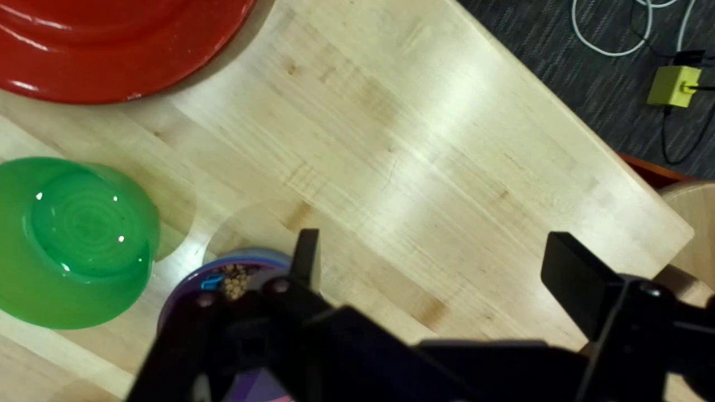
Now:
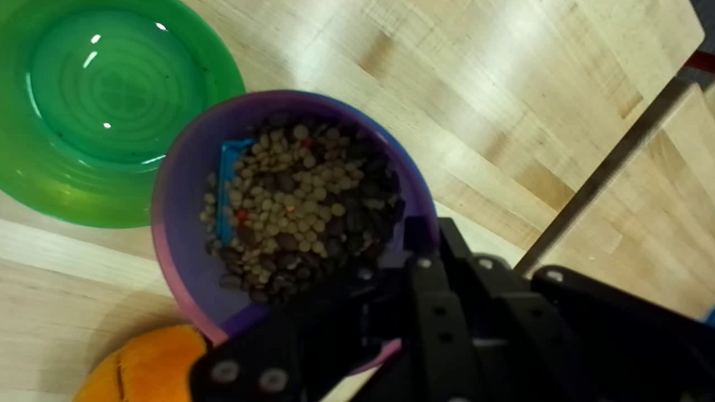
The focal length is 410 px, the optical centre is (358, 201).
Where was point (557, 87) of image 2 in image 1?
[499, 265]
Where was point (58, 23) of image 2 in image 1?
[57, 178]
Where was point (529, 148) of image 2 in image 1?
[474, 321]
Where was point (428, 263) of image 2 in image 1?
on the gripper
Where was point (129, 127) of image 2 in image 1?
[92, 250]
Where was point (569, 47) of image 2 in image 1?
[507, 229]
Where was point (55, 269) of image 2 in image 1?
[26, 345]
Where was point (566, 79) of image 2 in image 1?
[508, 258]
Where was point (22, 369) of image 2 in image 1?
out of view
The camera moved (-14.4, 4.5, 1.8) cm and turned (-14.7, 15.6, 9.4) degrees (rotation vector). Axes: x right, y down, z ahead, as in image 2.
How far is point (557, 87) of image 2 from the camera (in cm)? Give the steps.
In image 1: (499, 265)
Lens distortion: small
With the camera's turn undone = (499, 265) rotated by (14.7, -15.6, -9.4) degrees = (382, 145)
Parallax in x = 382 - 557 = -175 px
Pixels from centre = 382 - 358 = 24 px
Depth = (focal length · move right - pixels from centre · move ahead) / parallax = (410 · (-14.4) - 24 · 1.8) / (-175) = (-5904 - 43.2) / (-175) = -5947.2 / (-175) = 34.0 cm
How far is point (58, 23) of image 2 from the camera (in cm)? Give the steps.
In image 1: (57, 178)
Lens distortion: small
With the camera's turn undone = (57, 178) rotated by (14.7, -15.6, -9.4) degrees = (-193, 124)
Parallax in x = -193 - 58 = -251 px
Pixels from centre = -193 - 358 = -551 px
Depth = (focal length · move right - pixels from centre · move ahead) / parallax = (410 · (-14.4) - (-551) · 1.8) / (-251) = (-5904 - (-991.8)) / (-251) = -4912.2 / (-251) = 19.6 cm
